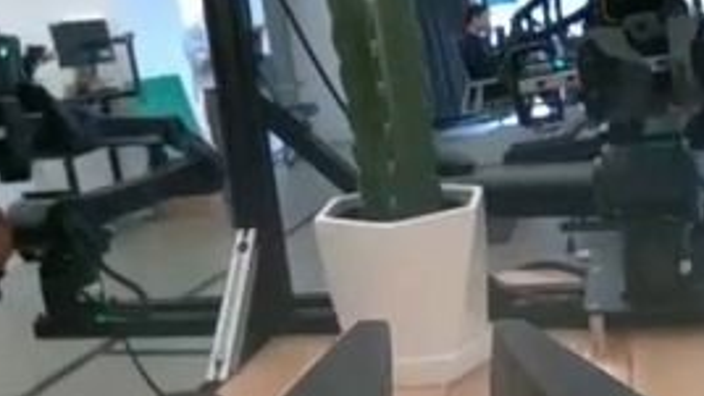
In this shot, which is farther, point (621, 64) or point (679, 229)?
point (679, 229)

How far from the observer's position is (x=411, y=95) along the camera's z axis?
667 millimetres

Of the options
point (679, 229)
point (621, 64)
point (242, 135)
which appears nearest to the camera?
point (621, 64)

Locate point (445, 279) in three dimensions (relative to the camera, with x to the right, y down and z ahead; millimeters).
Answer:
(72, 62, 652)

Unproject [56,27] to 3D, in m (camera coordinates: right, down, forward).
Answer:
(-1.847, -1.071, 5.388)

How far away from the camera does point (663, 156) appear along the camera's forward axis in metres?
0.690

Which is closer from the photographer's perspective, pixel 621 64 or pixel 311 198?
pixel 621 64

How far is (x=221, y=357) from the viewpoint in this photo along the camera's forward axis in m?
0.754

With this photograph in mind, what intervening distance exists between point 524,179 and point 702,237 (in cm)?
40.4

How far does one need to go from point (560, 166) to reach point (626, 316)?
0.461 meters

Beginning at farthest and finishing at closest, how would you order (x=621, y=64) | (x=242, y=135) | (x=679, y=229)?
(x=242, y=135) > (x=679, y=229) > (x=621, y=64)

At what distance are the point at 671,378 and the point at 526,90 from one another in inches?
9.46

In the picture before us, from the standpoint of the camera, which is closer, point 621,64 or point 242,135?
point 621,64

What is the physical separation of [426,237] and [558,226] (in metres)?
0.584

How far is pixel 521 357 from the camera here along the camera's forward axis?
96 millimetres

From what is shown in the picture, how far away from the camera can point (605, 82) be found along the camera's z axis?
55.8 cm

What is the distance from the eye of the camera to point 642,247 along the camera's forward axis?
0.726 m

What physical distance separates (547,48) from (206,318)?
18.26 inches

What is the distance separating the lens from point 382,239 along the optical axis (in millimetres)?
639

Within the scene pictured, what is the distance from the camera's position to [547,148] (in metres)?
1.192

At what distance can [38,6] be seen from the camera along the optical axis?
5.492 meters

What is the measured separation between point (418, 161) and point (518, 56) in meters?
0.123

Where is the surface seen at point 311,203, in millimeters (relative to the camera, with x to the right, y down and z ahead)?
(-38, 5, 818)
